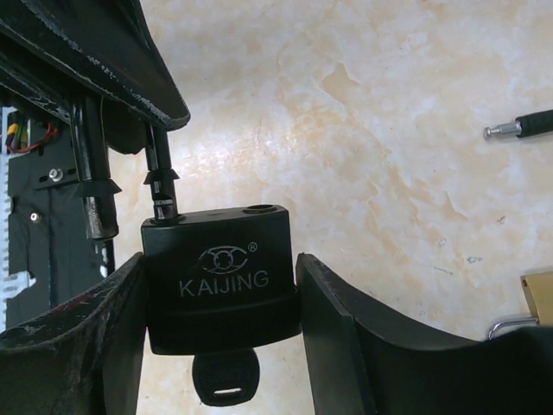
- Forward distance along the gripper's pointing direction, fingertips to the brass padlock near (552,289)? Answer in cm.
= 4.5
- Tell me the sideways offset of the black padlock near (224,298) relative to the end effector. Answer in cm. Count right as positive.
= -0.2
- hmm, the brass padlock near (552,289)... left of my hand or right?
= right
